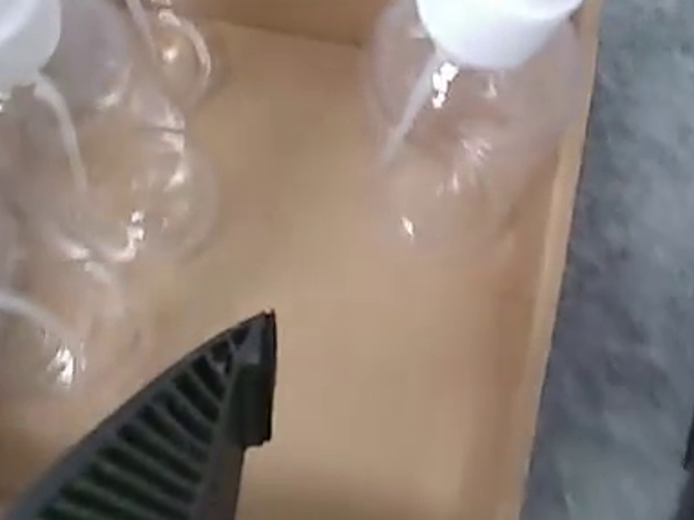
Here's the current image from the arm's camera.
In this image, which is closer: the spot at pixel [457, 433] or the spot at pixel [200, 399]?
the spot at pixel [200, 399]

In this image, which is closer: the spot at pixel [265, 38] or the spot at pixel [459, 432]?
the spot at pixel [459, 432]

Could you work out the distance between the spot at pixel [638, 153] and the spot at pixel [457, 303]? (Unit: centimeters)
around 7.5 centimetres

